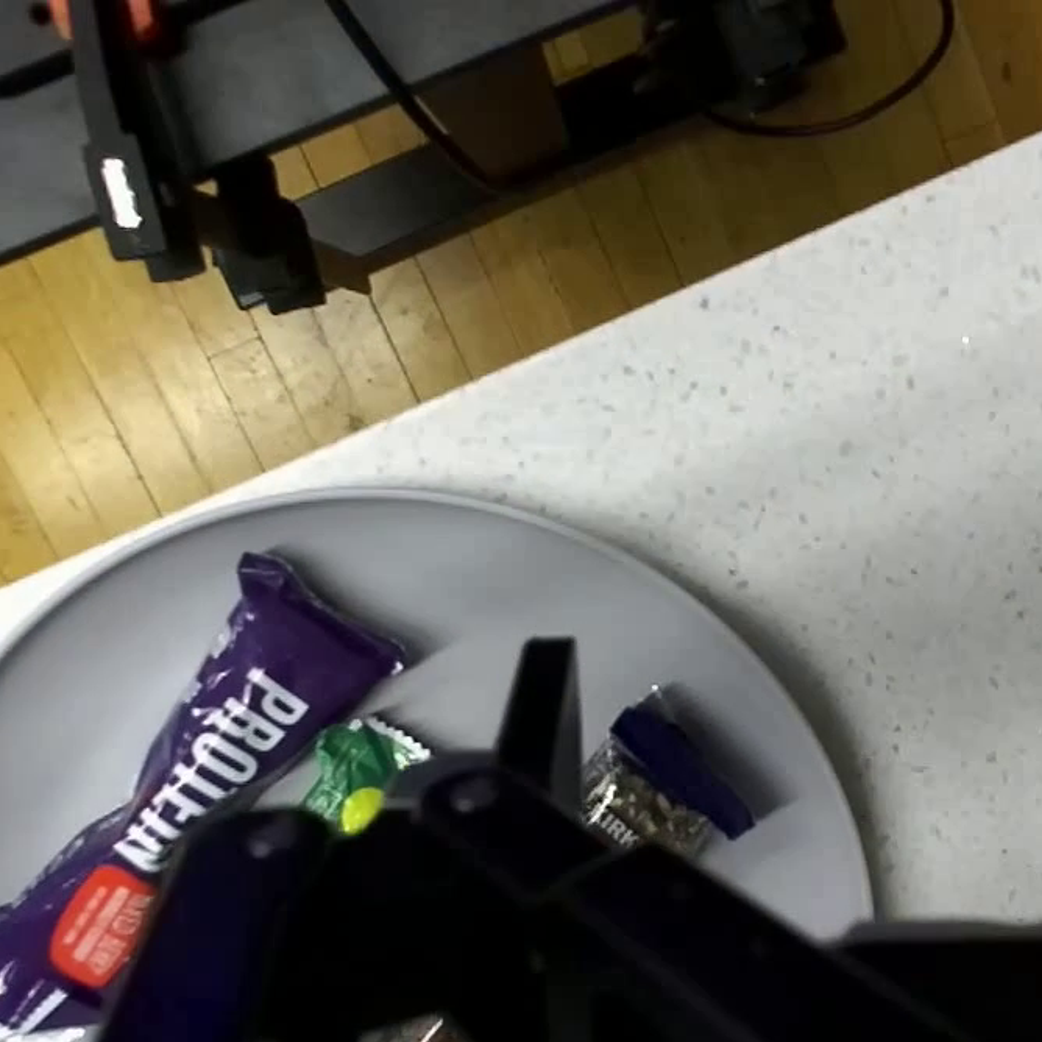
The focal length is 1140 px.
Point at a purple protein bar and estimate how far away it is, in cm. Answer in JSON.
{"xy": [33, 961], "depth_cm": 29.2}
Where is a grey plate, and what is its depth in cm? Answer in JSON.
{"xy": [456, 571], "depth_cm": 30.2}
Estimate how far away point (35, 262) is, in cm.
112.9
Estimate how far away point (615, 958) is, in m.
0.086
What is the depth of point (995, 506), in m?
0.311
